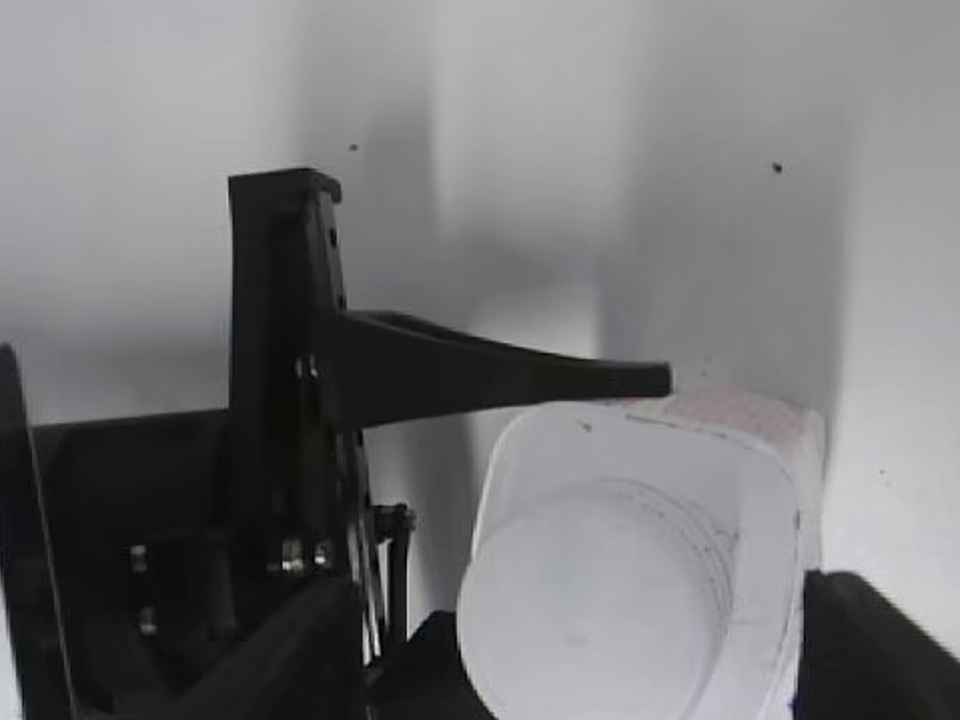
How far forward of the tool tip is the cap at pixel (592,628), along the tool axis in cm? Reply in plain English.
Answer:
1.8 centimeters.
